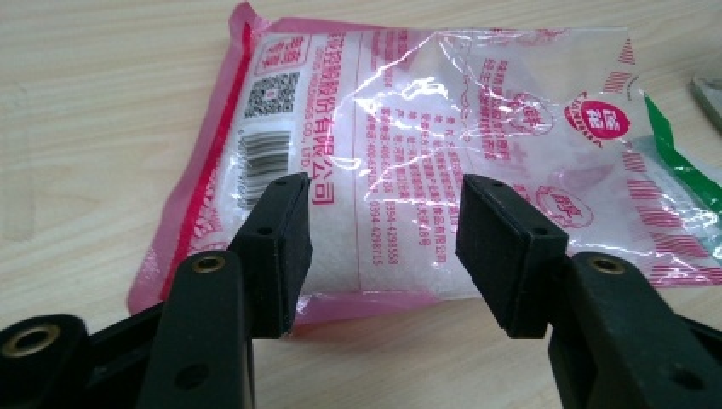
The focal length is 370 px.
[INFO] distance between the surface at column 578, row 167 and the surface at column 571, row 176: 0.6cm
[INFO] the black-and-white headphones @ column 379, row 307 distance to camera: not in frame
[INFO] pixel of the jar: not in the image
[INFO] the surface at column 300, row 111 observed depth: 13.7cm
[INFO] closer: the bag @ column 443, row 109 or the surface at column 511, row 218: the surface at column 511, row 218
